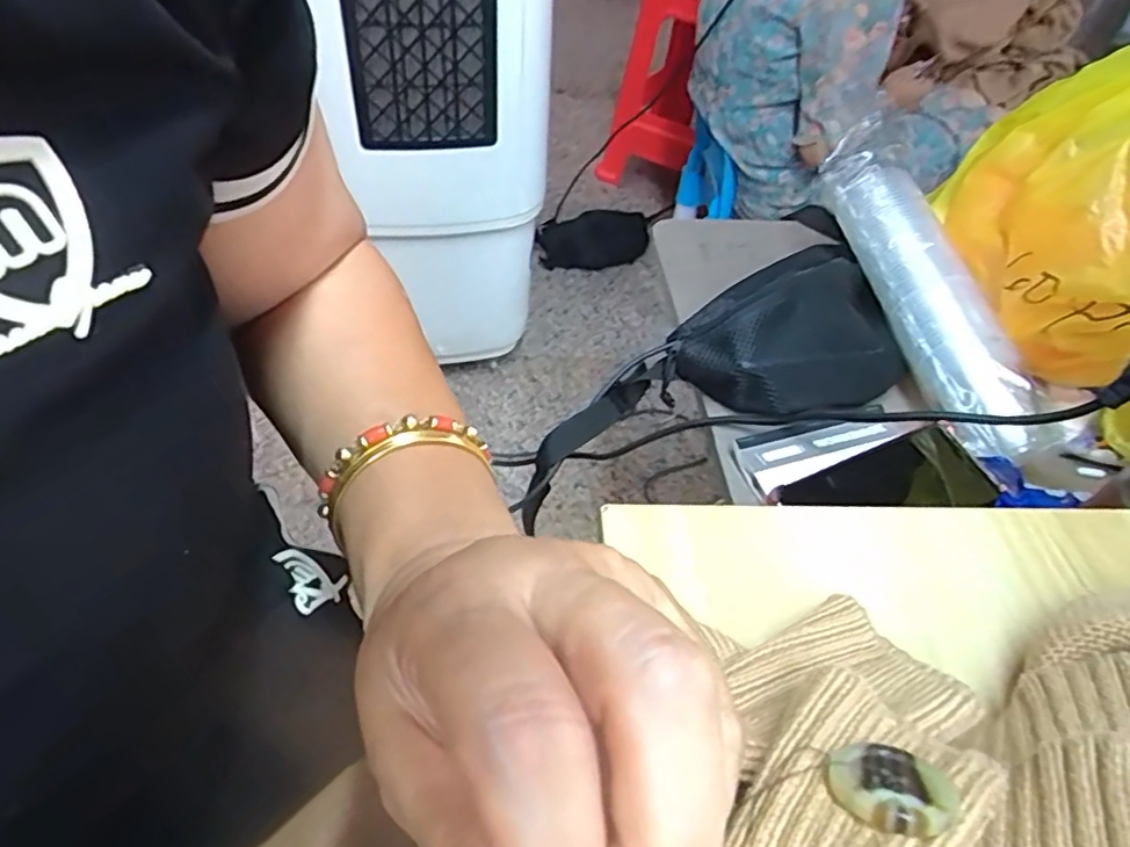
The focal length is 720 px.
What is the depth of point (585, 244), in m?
1.593
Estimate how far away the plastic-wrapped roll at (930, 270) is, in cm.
59.9
